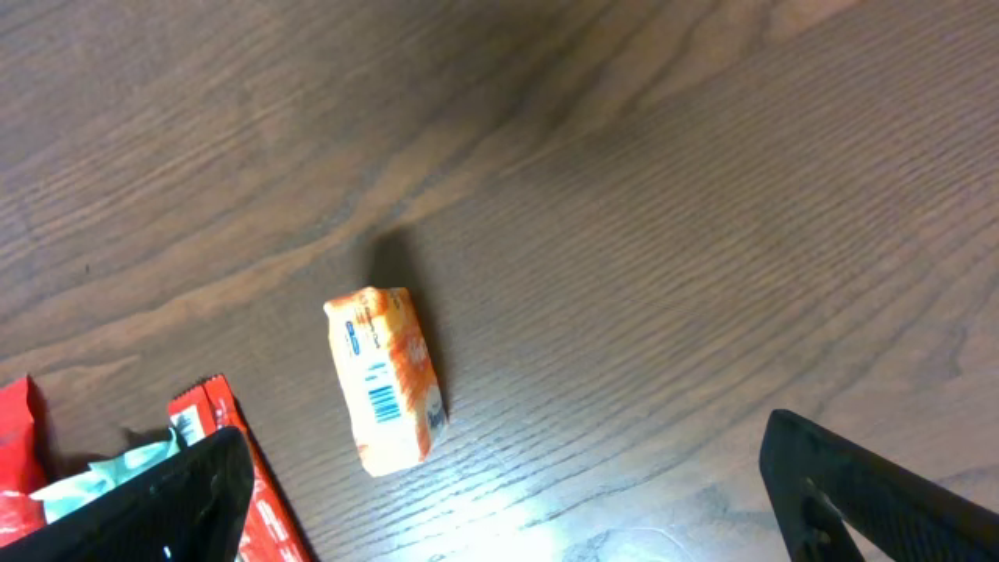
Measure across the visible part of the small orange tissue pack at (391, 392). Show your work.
Actual size: about 7.4 cm
Endpoints: (364, 289), (410, 465)
Apparent size = sqrt((410 - 364)^2 + (465 - 289)^2) = 182 px
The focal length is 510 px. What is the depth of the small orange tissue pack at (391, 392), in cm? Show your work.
Depth = focal length * actual size / apparent size = 510 * 7.4 / 182 = 20.7 cm
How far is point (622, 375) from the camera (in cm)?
24.7
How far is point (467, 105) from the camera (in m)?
0.257
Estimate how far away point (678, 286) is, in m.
0.246
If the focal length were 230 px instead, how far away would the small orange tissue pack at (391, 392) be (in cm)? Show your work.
Depth = focal length * actual size / apparent size = 230 * 7.4 / 182 = 9.4 cm
